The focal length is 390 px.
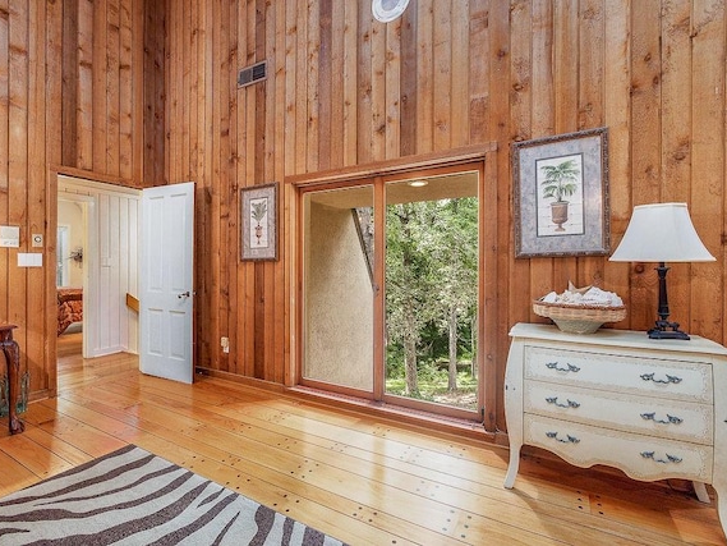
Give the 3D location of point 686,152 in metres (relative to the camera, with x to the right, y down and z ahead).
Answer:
(1.76, -0.66, 2.18)

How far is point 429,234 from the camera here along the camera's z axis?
3145 millimetres

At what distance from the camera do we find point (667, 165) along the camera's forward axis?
2.22 meters

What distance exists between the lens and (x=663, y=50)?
7.31 feet

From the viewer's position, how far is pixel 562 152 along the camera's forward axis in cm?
244

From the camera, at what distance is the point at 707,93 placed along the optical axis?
2.14 meters

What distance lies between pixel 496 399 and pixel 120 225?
5313 millimetres

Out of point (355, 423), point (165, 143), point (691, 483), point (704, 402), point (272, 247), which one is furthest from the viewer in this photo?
point (165, 143)

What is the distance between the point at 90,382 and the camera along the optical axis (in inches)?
152

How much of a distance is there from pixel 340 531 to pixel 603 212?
7.34 ft

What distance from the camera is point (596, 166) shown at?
2.36 m

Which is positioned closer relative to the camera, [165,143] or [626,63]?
[626,63]

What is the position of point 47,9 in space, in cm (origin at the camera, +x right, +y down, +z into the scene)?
(-286, -238, 338)

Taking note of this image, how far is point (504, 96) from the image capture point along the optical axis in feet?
8.59

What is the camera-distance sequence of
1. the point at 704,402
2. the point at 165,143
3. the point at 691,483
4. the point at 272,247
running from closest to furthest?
the point at 704,402
the point at 691,483
the point at 272,247
the point at 165,143

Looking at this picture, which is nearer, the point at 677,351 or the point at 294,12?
the point at 677,351

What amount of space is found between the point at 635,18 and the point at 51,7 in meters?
4.65

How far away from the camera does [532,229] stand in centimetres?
253

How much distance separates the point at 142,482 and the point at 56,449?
0.87 m

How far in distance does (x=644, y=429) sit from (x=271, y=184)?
126 inches

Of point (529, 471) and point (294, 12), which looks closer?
point (529, 471)

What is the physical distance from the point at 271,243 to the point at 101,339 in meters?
3.24

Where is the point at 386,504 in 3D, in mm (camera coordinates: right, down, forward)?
(114, 1183, 1980)
